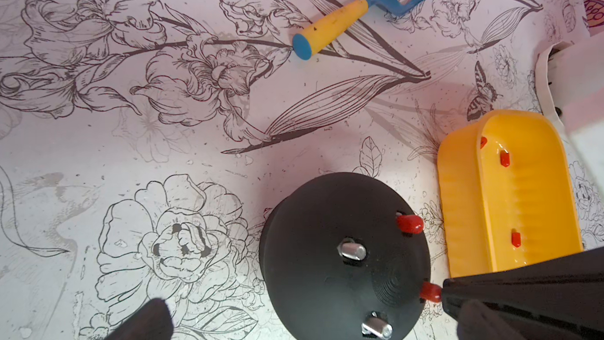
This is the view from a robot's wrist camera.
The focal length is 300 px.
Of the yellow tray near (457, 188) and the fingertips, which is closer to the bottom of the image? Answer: the fingertips
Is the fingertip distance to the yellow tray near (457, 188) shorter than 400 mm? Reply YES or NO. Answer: YES
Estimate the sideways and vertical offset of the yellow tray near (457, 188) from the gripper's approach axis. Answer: 153 mm right, then 91 mm down
